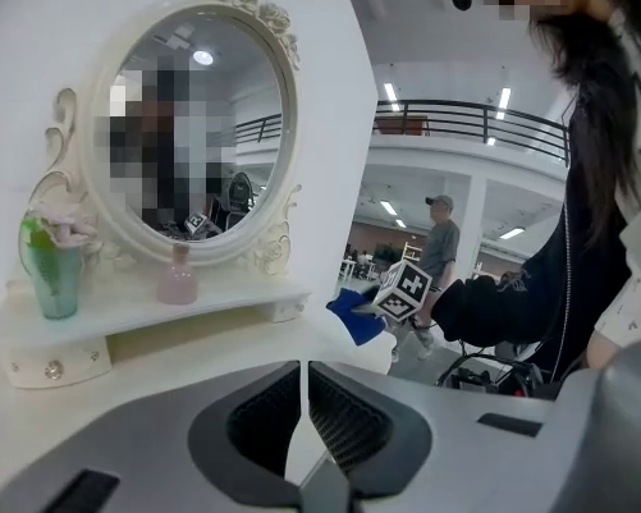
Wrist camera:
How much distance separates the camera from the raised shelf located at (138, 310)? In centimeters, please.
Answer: That's 22.9 centimeters.
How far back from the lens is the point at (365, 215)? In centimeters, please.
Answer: Around 498.3 centimeters.
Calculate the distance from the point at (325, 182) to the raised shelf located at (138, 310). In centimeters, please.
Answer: About 72.8 centimeters.
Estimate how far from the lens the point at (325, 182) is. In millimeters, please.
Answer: Depth: 761 millimeters.
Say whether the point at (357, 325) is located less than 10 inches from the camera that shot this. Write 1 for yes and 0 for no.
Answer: 0
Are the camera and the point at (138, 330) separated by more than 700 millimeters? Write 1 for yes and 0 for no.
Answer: 0
